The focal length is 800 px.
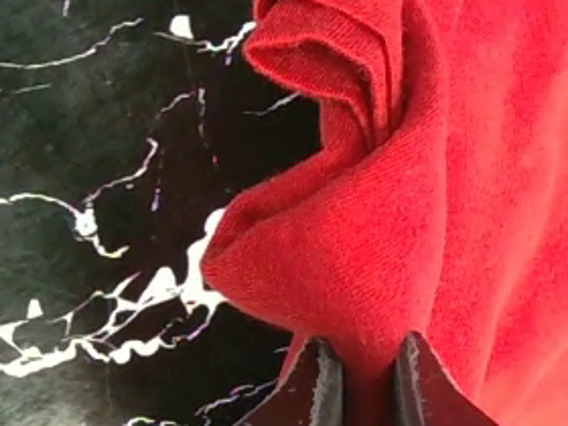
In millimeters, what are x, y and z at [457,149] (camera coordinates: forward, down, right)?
(228, -19, 50)

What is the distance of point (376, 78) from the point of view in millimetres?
138

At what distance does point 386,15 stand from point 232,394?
139 millimetres

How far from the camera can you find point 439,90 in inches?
5.58

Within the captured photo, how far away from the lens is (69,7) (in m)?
0.207

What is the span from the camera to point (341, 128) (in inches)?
5.61

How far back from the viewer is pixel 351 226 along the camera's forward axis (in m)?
0.127

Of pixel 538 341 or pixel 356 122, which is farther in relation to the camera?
pixel 538 341

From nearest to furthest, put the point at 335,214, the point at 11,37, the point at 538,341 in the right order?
the point at 335,214 < the point at 11,37 < the point at 538,341

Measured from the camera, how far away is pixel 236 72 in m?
0.228

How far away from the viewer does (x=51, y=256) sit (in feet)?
0.698

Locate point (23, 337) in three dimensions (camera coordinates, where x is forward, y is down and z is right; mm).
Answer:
(212, 32, -67)

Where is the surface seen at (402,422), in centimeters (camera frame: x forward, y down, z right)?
(10.6, 2.9, 1.6)

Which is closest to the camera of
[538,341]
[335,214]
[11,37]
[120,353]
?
[335,214]

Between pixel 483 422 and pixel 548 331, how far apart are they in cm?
16.7

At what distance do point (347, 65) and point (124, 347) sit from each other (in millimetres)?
116

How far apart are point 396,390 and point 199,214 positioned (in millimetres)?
120

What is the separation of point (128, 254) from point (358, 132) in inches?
3.96

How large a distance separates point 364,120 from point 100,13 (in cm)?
9.9

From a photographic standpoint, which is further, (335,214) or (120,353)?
(120,353)

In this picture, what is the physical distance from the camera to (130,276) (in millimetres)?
222

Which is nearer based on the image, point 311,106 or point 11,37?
point 11,37

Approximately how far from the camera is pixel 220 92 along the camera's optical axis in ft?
0.745
